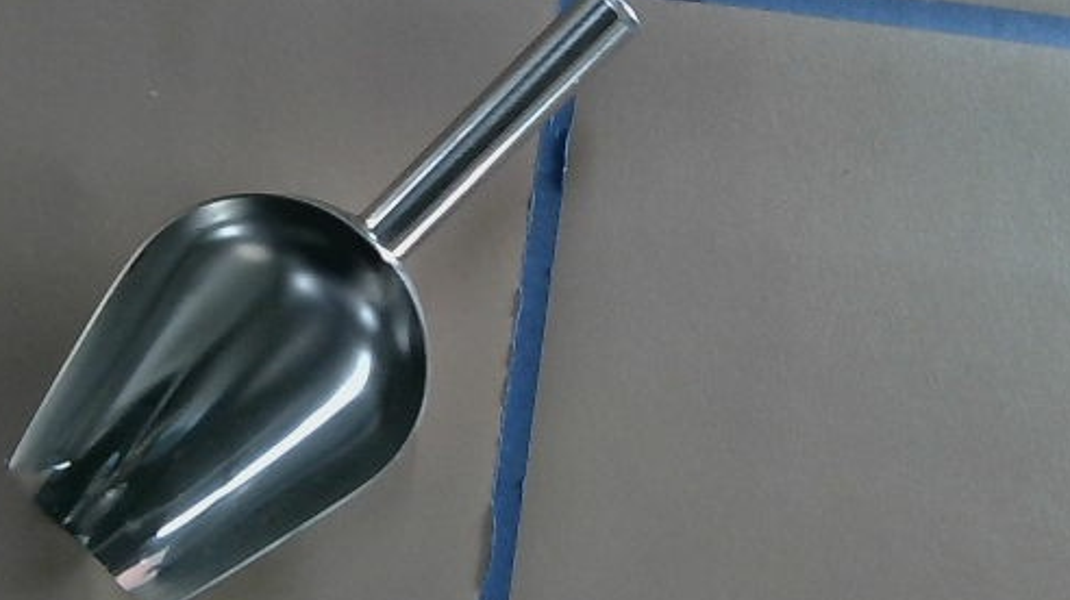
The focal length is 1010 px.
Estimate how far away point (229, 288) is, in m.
0.301
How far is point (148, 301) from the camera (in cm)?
30.3
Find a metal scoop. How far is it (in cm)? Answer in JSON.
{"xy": [240, 383], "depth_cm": 30.6}
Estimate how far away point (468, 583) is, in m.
0.339
